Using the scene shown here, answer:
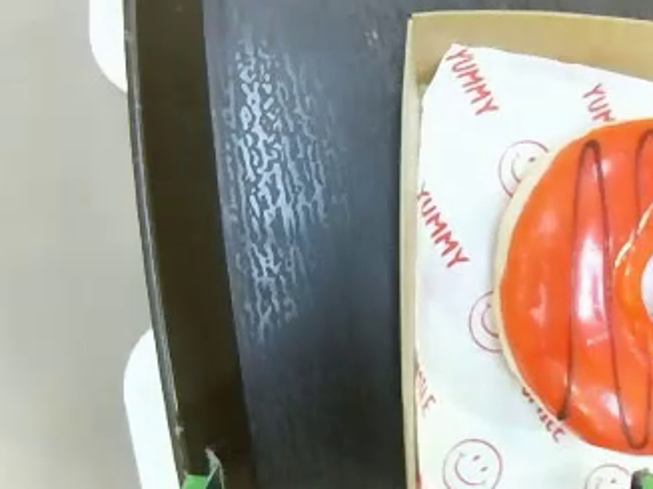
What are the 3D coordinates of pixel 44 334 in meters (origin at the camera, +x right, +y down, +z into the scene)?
(-0.164, 0.049, 0.395)

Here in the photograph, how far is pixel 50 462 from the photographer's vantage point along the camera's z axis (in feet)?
1.297

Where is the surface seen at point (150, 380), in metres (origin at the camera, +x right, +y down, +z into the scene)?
(-0.095, 0.071, 0.373)

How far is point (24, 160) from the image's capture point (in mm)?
394

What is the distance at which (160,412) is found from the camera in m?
0.374

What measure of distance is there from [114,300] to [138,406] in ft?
0.207

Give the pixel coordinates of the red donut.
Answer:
(652, 284)

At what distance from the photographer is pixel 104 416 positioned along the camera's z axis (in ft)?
1.301

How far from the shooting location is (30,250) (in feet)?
1.294

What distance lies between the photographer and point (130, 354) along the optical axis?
1.303 feet

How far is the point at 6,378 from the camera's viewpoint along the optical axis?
39.4 centimetres

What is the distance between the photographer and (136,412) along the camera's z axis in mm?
370
